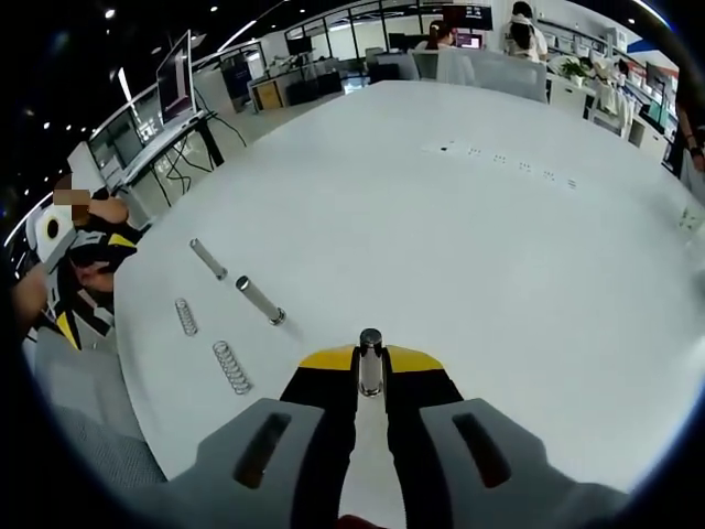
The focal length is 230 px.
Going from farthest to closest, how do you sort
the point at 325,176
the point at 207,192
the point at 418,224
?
the point at 207,192 → the point at 325,176 → the point at 418,224

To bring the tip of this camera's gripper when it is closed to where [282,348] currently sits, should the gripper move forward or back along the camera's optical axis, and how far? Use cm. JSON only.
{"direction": "forward", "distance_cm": 5.2}

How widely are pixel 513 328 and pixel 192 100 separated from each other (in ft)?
2.665

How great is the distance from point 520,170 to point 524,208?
0.397 feet

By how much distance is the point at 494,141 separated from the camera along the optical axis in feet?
1.310

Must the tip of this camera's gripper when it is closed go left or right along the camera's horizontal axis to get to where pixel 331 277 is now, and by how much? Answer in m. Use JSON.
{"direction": "left", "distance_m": 0.033}

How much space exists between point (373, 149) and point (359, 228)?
23.3cm

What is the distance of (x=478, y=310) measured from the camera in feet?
0.566

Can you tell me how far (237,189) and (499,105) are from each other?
0.893 m

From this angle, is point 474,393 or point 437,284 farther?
point 437,284

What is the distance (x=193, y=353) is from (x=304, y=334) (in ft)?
0.432

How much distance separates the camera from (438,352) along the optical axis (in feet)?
0.513

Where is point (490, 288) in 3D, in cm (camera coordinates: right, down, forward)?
(11.4, 3.0, 18.3)

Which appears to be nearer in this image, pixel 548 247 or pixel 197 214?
pixel 548 247

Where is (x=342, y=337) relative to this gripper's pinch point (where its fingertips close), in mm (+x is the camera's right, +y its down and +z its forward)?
(-20, 4, 52)

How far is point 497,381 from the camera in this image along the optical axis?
0.425ft

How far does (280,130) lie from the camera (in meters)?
0.642

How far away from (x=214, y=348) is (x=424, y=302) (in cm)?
20.4

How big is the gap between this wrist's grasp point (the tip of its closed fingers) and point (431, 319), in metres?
0.073

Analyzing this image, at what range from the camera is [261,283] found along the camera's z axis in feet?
0.755

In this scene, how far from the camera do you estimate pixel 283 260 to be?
0.248 meters

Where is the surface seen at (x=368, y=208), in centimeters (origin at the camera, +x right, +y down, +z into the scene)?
(0.8, -5.7, 28.6)

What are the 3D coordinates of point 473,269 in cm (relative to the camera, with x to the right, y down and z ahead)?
(10.4, 1.4, 20.0)

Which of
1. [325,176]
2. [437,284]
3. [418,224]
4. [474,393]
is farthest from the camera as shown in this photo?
[325,176]

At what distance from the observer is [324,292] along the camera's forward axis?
0.211 metres

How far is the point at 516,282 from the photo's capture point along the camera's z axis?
181 mm
